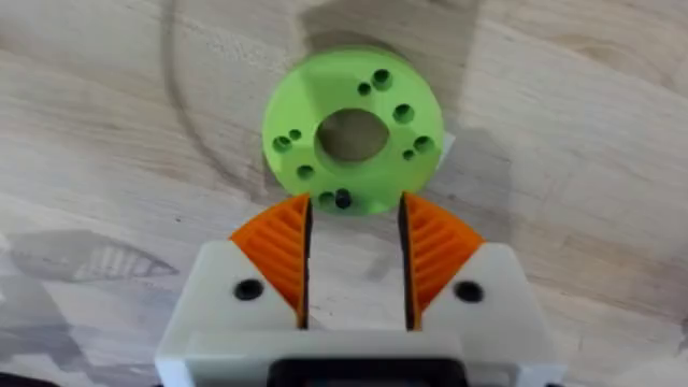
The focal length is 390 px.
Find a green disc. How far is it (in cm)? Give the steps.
Pixel: (355, 76)
Edge pixels: (262, 131), (442, 131)
Apparent span = 442 - 262 = 180 px
True span ≈ 8.6 cm
Distance from the camera = focal length × true span / apparent span = 390 × 8.6 / 180 = 18.6 cm
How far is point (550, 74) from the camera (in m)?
0.195
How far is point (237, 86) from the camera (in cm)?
19.9
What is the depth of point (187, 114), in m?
0.207
